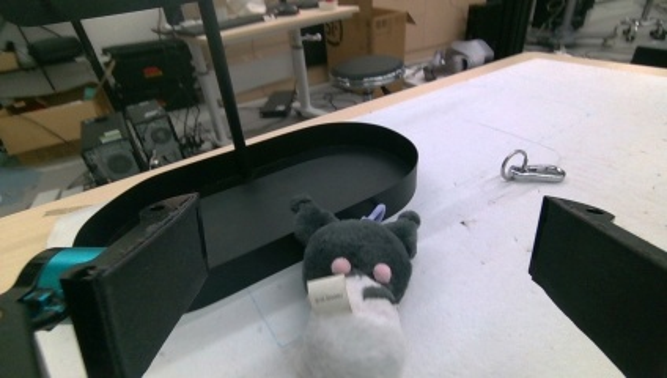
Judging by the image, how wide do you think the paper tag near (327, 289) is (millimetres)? Probably around 16 millimetres.
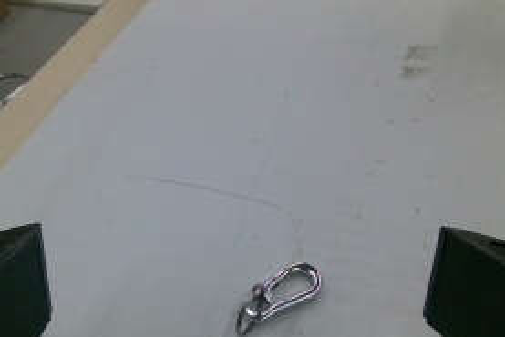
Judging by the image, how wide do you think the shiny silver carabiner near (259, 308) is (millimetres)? Probably around 19 millimetres.
